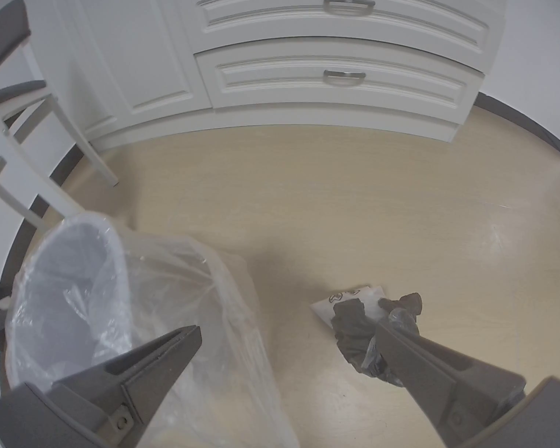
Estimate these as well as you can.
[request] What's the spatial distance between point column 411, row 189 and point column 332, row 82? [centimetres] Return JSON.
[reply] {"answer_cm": 34.5}
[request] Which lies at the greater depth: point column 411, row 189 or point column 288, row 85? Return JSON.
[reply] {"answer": "point column 288, row 85"}
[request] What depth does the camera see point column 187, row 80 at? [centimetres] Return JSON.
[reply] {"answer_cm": 46.7}
